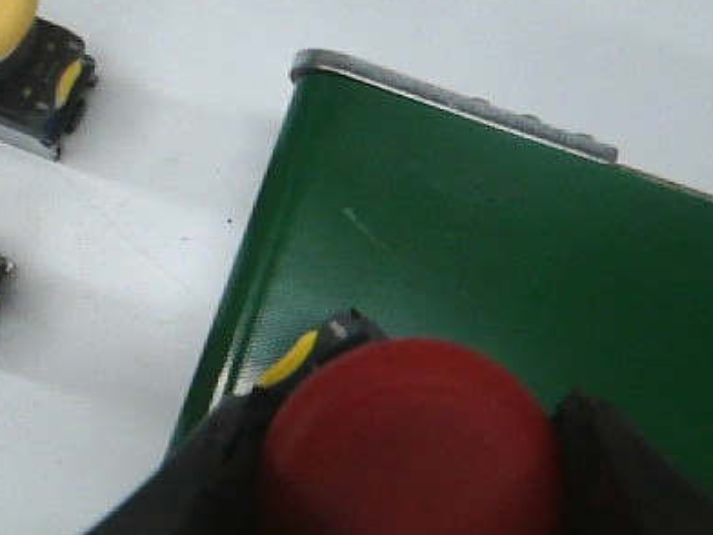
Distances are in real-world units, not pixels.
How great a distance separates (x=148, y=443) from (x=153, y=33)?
0.406 feet

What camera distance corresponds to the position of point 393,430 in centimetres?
10.3

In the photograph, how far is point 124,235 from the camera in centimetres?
27.0

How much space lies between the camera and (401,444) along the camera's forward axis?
0.103 meters

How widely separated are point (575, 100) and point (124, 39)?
14.5 centimetres

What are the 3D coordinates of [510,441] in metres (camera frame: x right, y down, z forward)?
(0.018, 0.020, 0.104)

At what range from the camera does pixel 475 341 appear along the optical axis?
0.205 metres

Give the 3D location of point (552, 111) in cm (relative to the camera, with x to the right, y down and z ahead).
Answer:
(6.4, -5.1, 29.2)

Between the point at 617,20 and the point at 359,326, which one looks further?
the point at 617,20

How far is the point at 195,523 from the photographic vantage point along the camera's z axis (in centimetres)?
8.2

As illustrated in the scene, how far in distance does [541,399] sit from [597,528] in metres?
0.112

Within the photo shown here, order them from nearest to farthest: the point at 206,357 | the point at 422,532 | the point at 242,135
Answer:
the point at 422,532 < the point at 206,357 < the point at 242,135

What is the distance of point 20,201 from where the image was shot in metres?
0.268

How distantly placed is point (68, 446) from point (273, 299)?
0.094 meters

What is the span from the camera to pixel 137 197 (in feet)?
0.893

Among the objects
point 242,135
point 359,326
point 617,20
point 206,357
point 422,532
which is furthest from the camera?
point 617,20

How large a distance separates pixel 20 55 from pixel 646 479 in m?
0.188

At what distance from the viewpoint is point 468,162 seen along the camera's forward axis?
0.694 feet

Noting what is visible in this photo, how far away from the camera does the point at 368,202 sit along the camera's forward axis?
8.16 inches

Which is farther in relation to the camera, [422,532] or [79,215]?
[79,215]

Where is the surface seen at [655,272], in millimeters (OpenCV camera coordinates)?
(72, 1, 212)
